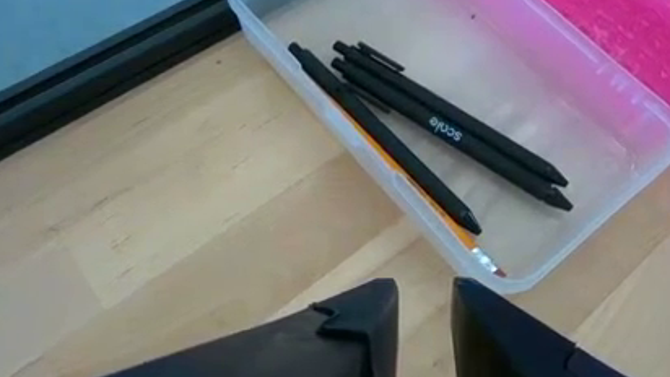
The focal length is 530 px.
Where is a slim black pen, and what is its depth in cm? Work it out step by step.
Position in the image: (384, 95)
Endpoints: (332, 65), (571, 206)
Span in pixels = sqrt((571 - 332)^2 + (206 - 65)^2) = 277 px
Actual span: about 14.7 cm
Depth = focal length * actual span / span in pixels = 530 * 14.7 / 277 = 28.1 cm
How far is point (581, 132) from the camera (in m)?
0.29
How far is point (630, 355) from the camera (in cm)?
24.0
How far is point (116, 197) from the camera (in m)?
0.25
